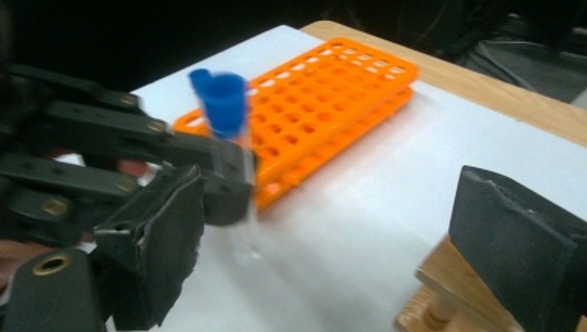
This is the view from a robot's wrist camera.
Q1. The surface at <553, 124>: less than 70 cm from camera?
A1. Yes

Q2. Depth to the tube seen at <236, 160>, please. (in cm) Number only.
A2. 13.9

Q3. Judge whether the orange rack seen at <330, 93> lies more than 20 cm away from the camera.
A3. Yes

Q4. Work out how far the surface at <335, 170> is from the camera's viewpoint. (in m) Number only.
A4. 0.319

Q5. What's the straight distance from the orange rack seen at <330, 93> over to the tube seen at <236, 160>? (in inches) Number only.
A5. 8.3

